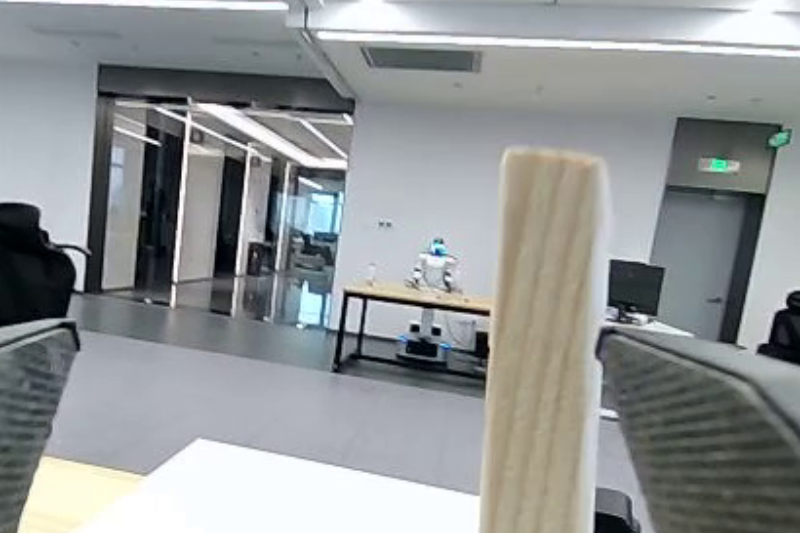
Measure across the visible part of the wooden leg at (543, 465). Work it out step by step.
True size ≈ 1.8 cm
Edges: (484, 462), (593, 468)
Apparent size = √((593 - 484)² + (468 - 462)²) = 109 px
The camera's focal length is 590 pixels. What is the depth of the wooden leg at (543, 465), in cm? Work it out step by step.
Distance from the camera = focal length · true size / apparent size = 590 · 1.8 / 109 = 9.7 cm
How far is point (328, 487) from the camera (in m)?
0.972
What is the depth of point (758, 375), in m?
0.066
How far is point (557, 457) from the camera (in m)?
0.100
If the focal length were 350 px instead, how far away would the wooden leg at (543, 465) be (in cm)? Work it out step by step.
Distance from the camera = focal length · true size / apparent size = 350 · 1.8 / 109 = 5.8 cm
